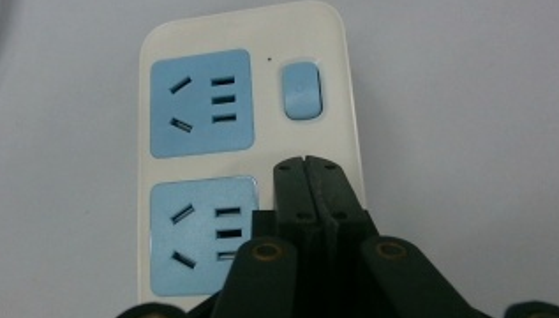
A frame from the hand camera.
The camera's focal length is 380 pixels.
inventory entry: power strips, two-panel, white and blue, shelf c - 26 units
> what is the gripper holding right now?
nothing, its jaws look closed and empty
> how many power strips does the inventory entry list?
the entry lists 26 units.
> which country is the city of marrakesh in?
morocco
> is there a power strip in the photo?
yes, there is
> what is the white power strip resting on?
the power strip is resting on a plain, pale surface.
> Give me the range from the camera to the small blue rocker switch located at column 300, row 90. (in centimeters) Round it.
It's 12 cm away.
